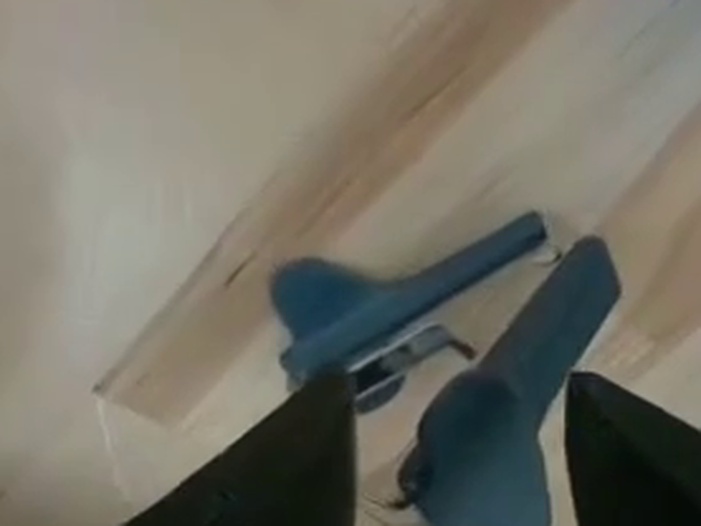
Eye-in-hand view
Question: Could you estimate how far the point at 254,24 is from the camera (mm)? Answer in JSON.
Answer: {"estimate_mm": 133}

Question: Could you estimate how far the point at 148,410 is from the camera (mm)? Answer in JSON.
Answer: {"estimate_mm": 171}

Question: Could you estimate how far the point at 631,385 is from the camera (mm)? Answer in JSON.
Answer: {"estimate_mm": 182}

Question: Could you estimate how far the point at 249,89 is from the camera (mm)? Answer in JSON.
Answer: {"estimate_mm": 138}

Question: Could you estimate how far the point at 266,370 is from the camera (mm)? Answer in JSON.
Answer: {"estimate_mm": 168}

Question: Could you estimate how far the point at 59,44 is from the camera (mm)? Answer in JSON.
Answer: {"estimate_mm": 131}

